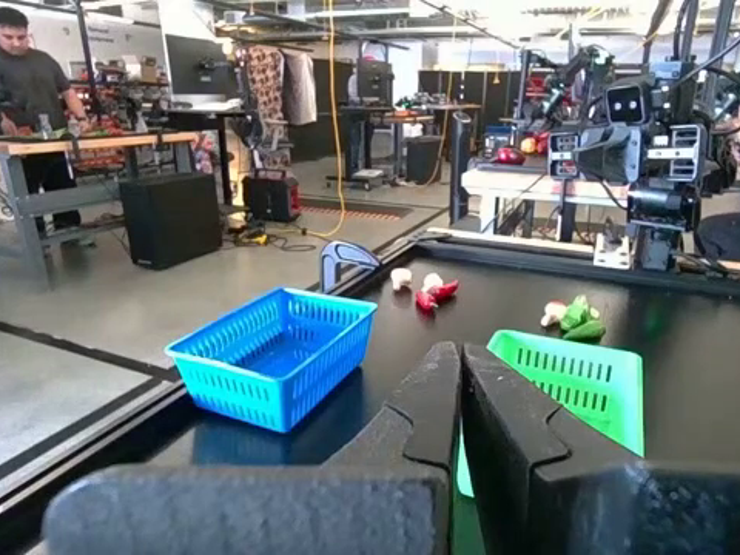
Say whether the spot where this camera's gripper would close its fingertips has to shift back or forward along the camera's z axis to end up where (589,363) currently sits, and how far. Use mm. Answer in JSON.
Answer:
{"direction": "forward", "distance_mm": 268}

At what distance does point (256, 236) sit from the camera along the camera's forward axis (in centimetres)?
401.5

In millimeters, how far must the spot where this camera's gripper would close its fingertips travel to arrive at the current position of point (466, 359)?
17

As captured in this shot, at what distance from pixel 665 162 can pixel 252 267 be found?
315.5cm

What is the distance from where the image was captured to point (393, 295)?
63.9cm

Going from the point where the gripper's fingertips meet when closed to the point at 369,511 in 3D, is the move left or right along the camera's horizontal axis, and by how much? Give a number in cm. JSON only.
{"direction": "left", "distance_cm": 2.1}

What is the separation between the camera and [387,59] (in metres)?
4.51

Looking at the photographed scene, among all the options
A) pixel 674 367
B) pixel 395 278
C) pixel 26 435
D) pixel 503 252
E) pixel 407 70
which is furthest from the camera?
pixel 407 70

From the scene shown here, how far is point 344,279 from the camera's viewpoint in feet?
2.17

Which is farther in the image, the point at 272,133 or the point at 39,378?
the point at 272,133

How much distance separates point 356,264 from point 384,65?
4188mm

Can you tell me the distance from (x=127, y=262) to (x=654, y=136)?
142.86 inches

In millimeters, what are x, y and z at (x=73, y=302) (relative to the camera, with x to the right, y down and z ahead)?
(-1638, 143, 2926)

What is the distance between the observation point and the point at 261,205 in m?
4.49

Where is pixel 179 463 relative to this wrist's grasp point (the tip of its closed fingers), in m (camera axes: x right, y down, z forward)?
(-0.150, 0.107, 0.245)

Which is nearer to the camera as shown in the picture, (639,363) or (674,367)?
(639,363)

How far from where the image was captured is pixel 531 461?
5.8 centimetres

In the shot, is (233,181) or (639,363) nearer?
(639,363)

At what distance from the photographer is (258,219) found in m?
4.45

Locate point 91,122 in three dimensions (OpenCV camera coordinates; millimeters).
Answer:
(-1827, -1023, 3477)

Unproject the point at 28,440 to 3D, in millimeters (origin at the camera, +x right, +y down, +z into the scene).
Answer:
(-1125, 540, 1751)

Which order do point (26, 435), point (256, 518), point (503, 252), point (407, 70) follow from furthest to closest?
point (407, 70) > point (26, 435) > point (503, 252) > point (256, 518)

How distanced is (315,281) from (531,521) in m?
3.15

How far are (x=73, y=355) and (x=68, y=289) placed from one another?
0.98 metres

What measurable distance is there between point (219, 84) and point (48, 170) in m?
1.38

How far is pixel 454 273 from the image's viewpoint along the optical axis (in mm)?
714

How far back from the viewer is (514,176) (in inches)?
68.22
